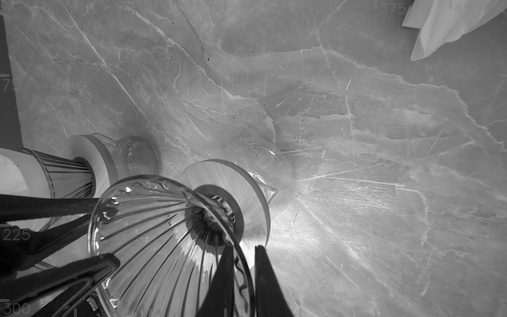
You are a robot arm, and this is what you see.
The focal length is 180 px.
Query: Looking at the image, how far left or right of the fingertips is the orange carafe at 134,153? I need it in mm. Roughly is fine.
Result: 200 left
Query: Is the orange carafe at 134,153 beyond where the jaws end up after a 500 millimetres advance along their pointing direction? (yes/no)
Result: no
